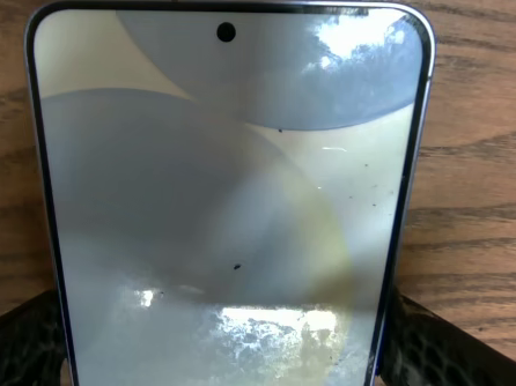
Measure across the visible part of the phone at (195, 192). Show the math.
Real size ≈ 7.3 cm
Edge pixels: (44, 192), (408, 192)
Size in the image = 408 − 44 = 364 px
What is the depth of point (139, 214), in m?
0.076
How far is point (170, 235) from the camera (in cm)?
7.7
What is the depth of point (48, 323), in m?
0.085
